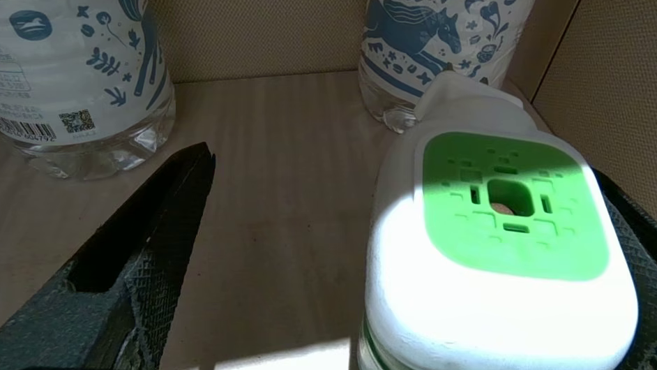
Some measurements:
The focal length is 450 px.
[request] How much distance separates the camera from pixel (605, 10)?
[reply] 179 millimetres.
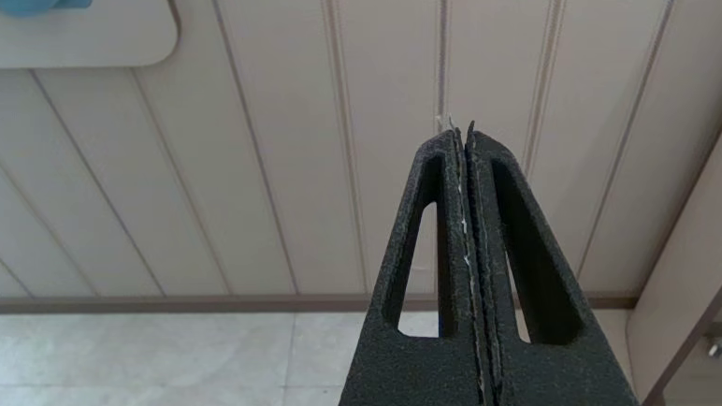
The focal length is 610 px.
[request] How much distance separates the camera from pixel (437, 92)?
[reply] 746 millimetres.
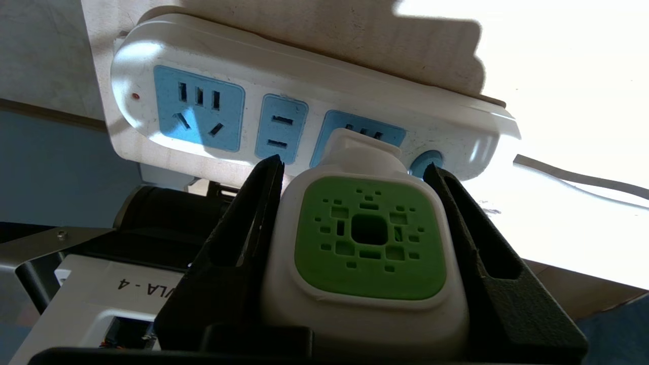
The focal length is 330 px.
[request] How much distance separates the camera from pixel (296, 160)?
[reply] 162 millimetres.
